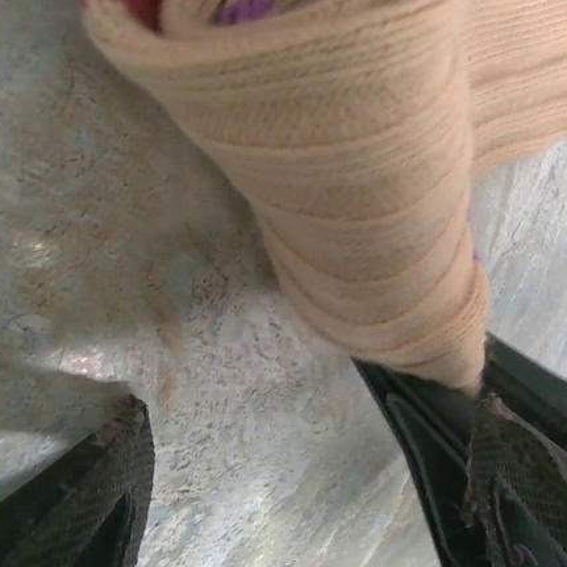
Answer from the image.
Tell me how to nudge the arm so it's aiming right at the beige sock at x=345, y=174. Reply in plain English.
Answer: Adjust 4 mm to the right and 52 mm up.
